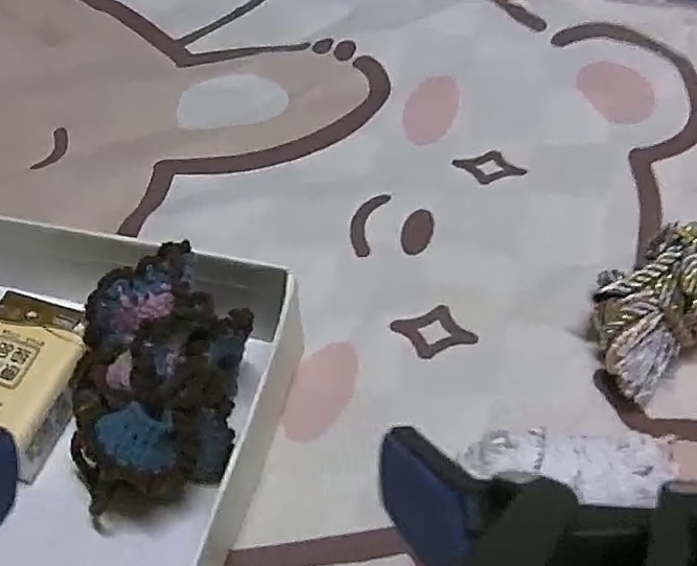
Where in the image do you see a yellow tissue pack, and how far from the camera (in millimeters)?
(1, 380), 297 millimeters

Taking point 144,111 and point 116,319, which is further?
point 144,111

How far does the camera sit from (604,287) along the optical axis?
0.313 metres

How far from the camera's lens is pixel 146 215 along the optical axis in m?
0.389

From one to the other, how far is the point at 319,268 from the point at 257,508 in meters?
0.118

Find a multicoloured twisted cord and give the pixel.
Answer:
(691,286)

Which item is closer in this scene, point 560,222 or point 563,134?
point 560,222

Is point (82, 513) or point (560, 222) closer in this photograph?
point (82, 513)

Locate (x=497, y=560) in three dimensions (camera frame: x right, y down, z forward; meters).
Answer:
(0.017, 0.029, 0.078)

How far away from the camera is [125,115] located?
443 mm

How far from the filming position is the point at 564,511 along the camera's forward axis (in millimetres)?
92

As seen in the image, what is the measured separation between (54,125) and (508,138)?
0.267m

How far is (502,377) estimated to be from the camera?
316 millimetres

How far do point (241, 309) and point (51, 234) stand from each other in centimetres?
10.0

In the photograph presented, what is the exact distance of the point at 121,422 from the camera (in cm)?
26.2

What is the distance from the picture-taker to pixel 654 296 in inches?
11.73

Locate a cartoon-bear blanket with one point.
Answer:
(503, 109)

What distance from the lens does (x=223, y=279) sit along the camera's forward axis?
0.314m

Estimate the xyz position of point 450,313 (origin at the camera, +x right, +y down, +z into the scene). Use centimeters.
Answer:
(4.5, 1.3, 33.7)

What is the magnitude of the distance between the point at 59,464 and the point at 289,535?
102mm

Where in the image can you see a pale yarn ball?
(565,458)

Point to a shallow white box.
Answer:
(252, 359)
